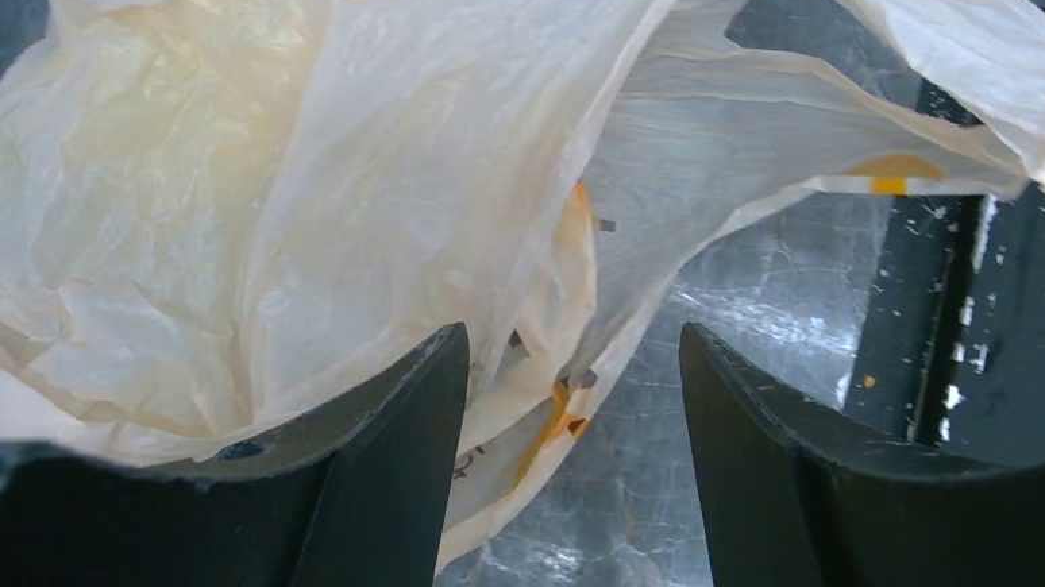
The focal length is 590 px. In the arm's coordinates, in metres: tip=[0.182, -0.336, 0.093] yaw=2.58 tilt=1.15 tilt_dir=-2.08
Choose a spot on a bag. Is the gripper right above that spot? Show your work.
Bag: pixel (312, 115)
Where the gripper would land: (594, 363)
Error right in the picture: about -0.088 m
Error up in the picture: about 0.077 m
Picture right, in the arm's axes = (cos(yaw), sin(yaw)) = (cos(2.58), sin(2.58)) = (-0.846, 0.533)
Picture up, in the arm's axes = (-sin(yaw), cos(yaw)) = (-0.533, -0.846)
Move = error right * picture right + error up * picture up = -0.088 * (-0.846, 0.533) + 0.077 * (-0.533, -0.846) = (0.033, -0.112) m
Goal = tip + move = (0.182, -0.336) + (0.033, -0.112) = (0.215, -0.448) m
Distance to move = sqrt(0.033^2 + (-0.112)^2) = 0.117 m
Lined up (within 0.02 m)? 0.117 >= 0.02, so no
